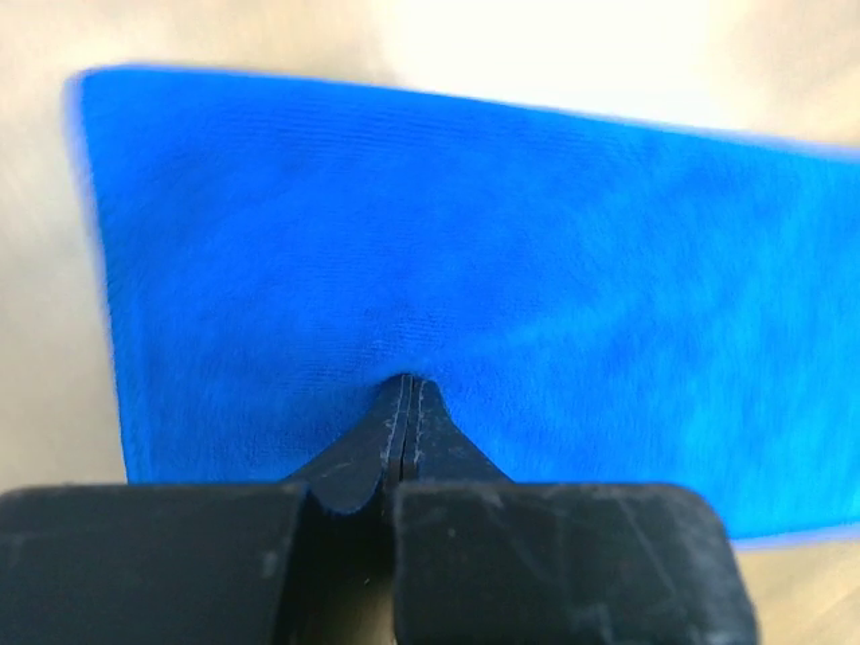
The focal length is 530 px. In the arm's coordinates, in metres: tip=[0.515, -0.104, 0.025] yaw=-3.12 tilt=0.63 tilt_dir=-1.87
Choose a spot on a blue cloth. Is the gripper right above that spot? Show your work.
Blue cloth: at (470, 243)
Spot straight below the gripper: (413, 387)
Offset right in the picture ≈ 0.015 m
Offset up in the picture ≈ 0.041 m
Picture right, in the arm's axes = (cos(yaw), sin(yaw)) = (cos(-3.12), sin(-3.12)) = (-1.000, -0.022)
Picture up, in the arm's axes = (-sin(yaw), cos(yaw)) = (0.022, -1.000)
Move = offset right × picture right + offset up × picture up = 0.015 × (-1.000, -0.022) + 0.041 × (0.022, -1.000) = (-0.014, -0.041) m
Target = tip + move = (0.515, -0.104) + (-0.014, -0.041) = (0.501, -0.145) m
Distance to move = √((-0.014)² + (-0.041)²) = 0.043 m
Lined up (within 0.02 m)? 0.043 ≥ 0.02, so no
